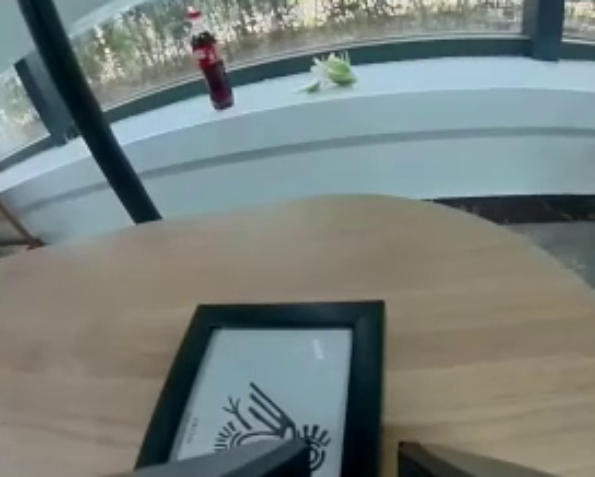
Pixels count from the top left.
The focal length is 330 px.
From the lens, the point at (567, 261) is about 69 cm away.
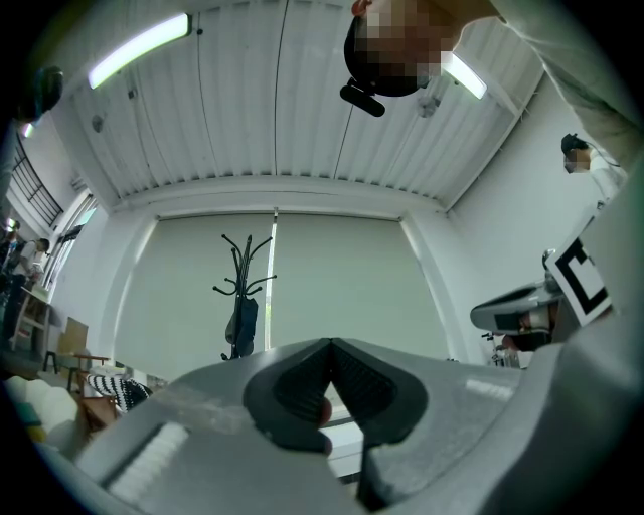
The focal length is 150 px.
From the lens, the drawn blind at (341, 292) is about 136 cm away.
